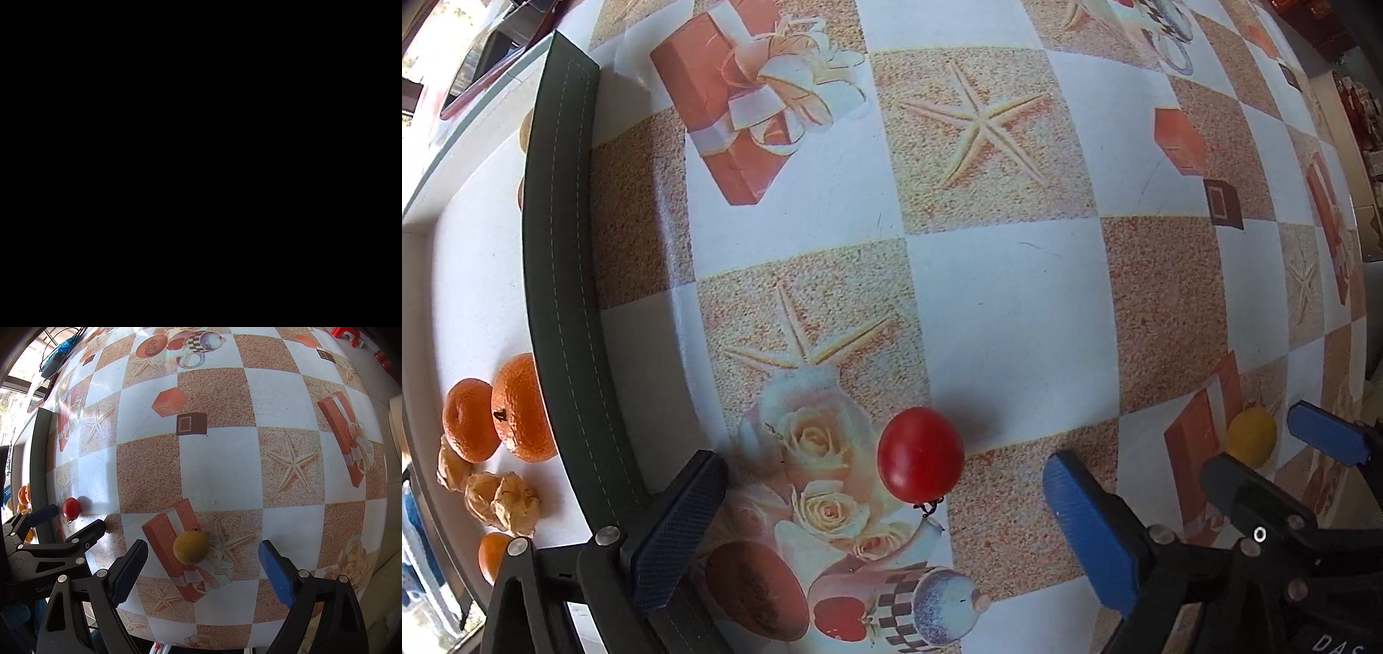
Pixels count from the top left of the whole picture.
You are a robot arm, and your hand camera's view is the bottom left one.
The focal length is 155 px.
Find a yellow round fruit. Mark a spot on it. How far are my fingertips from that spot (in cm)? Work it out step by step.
Where the fingertips would meet: at (204, 541), depth: about 12.9 cm
Yellow round fruit: at (190, 547), depth: about 12.1 cm
Ahead = object depth - fingertip depth = 12.1 - 12.9 = -0.8 cm
Right of the fingertips: about -1.1 cm
Down from the fingertips: about 0.3 cm
Total distance = sqrt(ahead^2 + right^2 + down^2) = sqrt((-0.8)^2 + (-1.1)^2 + 0.3^2) = 1.4 cm
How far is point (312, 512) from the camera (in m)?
0.127
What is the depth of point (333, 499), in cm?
12.1
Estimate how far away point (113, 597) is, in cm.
5.3
